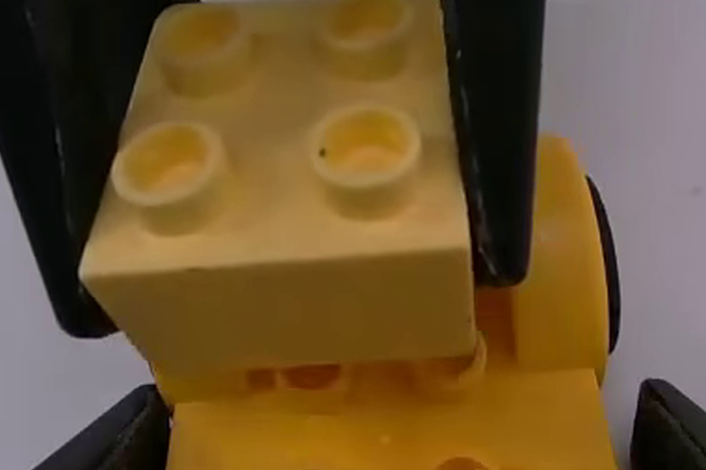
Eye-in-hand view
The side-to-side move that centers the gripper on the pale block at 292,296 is 1.0 cm to the left.
